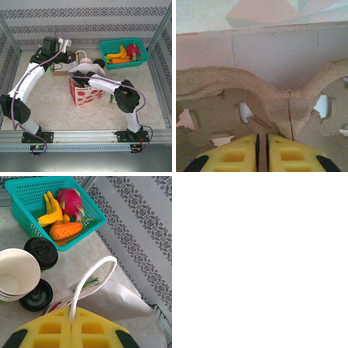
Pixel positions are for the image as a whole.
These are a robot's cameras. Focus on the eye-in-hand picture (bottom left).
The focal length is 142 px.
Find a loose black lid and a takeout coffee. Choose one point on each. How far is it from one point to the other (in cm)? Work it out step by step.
Loose black lid: at (35, 296), depth ~ 38.6 cm
Takeout coffee: at (43, 251), depth ~ 34.2 cm
Difference in the image plane ~ 12.3 cm
Depth difference = 38.6 - 34.2 = 4.4 cm
Total distance = sqrt(difference in the image plane**2 + depth difference**2) = sqrt(12.3**2 + 4.4**2) = 13.1 cm
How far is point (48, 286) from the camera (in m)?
0.40
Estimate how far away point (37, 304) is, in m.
0.38
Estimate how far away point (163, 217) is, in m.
0.58
